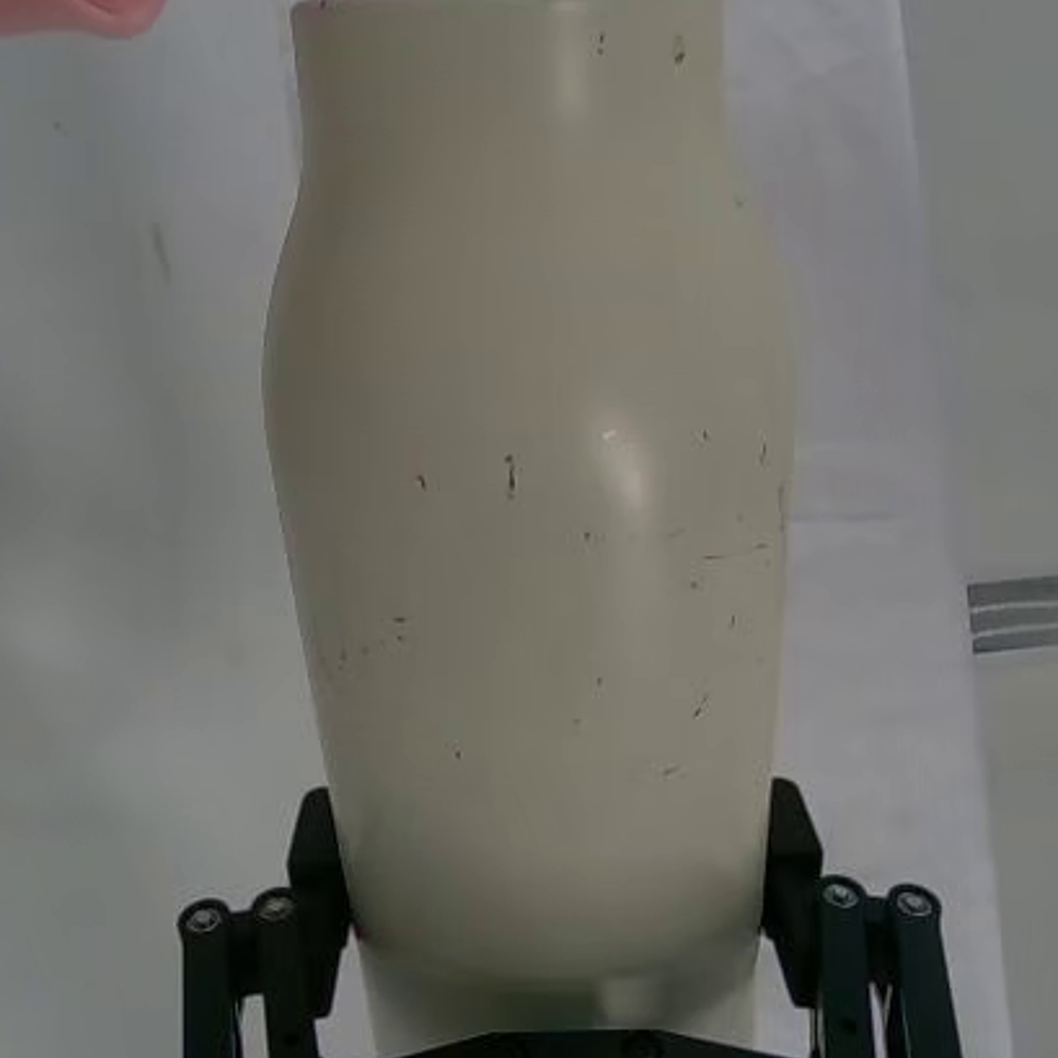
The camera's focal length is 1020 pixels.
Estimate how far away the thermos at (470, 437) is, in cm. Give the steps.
Actual span ≈ 6.2 cm
Edges: (270, 437), (790, 437)
Span in the image = 790 − 270 = 520 px
Distance = focal length × actual span ÷ span in the image = 1020 × 6.2 ÷ 520 = 12.2 cm
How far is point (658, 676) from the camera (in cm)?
12.2
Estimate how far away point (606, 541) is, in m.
0.112
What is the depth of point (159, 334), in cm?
32.2
